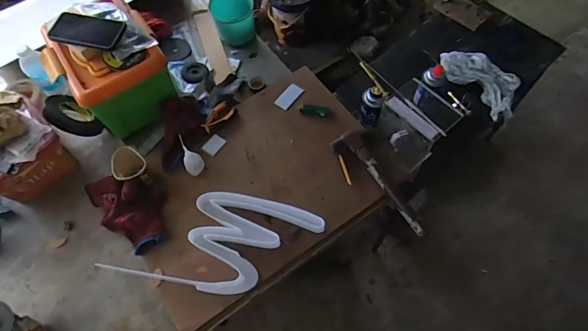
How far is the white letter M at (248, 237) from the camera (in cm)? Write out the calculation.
Edge pixels: (189, 232), (323, 232)
Physical span across the line of sight ≈ 28.4 cm
Apparent span = 323 - 189 = 134 px
Focal length ≈ 380 px
Depth = focal length × physical span / apparent span = 380 × 28.4 / 134 = 80.5 cm
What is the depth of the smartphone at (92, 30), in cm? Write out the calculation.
Edge pixels: (52, 25), (121, 37)
Physical span across the line of sight ≈ 15.8 cm
Apparent span = √((121 - 52)² + (37 - 25)²) = 70 px
Depth = focal length × physical span / apparent span = 380 × 15.8 / 70 = 85.8 cm
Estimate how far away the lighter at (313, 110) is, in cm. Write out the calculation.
Edge pixels: (299, 108), (330, 113)
Physical span across the line of sight ≈ 8.2 cm
Apparent span = √((330 - 299)² + (113 - 108)²) = 31 px
Depth = focal length × physical span / apparent span = 380 × 8.2 / 31 = 100.5 cm
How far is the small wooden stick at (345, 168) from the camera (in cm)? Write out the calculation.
Edge pixels: (339, 154), (350, 185)
Physical span across the line of sight ≈ 7.8 cm
Apparent span = √((350 - 339)² + (185 - 154)²) = 33 px
Depth = focal length × physical span / apparent span = 380 × 7.8 / 33 = 89.8 cm
